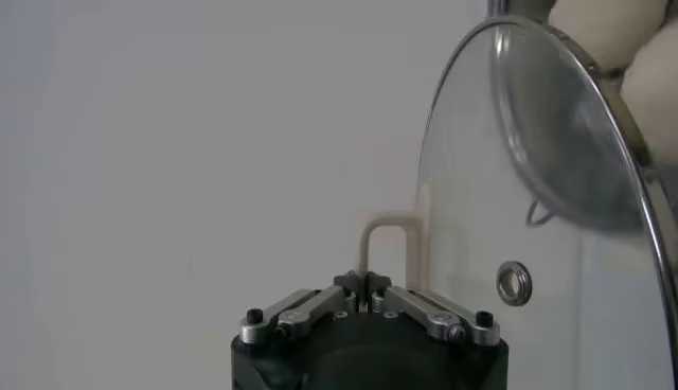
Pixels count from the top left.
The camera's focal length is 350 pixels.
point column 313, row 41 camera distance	506 millimeters
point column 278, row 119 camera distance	517 millimeters
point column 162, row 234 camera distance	549 millimeters
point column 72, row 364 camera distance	572 millimeters
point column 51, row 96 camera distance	535 millimeters
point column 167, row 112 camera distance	529 millimeters
